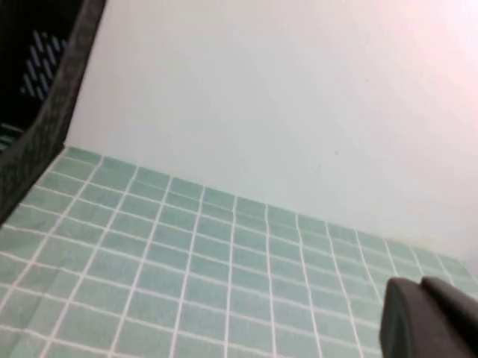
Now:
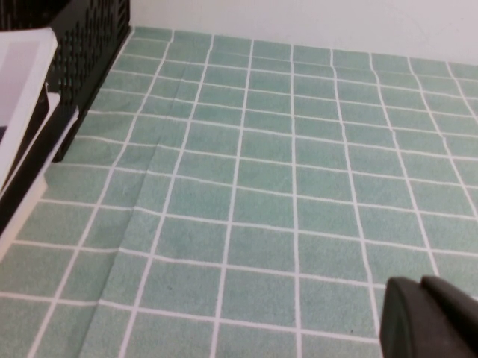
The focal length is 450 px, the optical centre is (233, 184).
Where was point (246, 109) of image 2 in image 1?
[151, 241]
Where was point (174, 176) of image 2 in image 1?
[69, 301]
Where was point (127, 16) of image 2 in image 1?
[63, 137]
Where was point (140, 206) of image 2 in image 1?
[30, 329]
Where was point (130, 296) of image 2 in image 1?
out of view
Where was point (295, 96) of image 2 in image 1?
[197, 235]
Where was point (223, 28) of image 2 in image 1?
[148, 162]
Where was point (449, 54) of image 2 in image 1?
[331, 216]
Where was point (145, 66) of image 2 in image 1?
[68, 186]
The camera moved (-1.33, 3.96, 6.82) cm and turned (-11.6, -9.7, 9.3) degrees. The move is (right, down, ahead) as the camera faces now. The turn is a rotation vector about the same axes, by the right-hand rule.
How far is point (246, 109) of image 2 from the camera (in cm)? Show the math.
In image 1: (151, 241)
Lens distortion: small
With the camera's turn undone = (151, 241) rotated by (11.6, 9.7, -9.3) degrees = (231, 156)
Parallax in y = 156 - 109 = 47 px
Pixels from centre = 156 - 184 = -28 px
Depth = (focal length * move down - pixels from centre * move ahead) / parallax = (450 * 3.96 - (-28) * 6.82) / 47 = (1782 - (-190.96)) / 47 = 1972.96 / 47 = 42.0 cm
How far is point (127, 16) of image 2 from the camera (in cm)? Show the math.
In image 1: (63, 137)
Lens distortion: small
With the camera's turn undone = (63, 137) rotated by (11.6, 9.7, -9.3) degrees = (129, 69)
Parallax in y = 69 - 16 = 53 px
Pixels from centre = 69 - 184 = -115 px
Depth = (focal length * move down - pixels from centre * move ahead) / parallax = (450 * 3.96 - (-115) * 6.82) / 53 = (1782 - (-784.3)) / 53 = 2566.3 / 53 = 48.4 cm
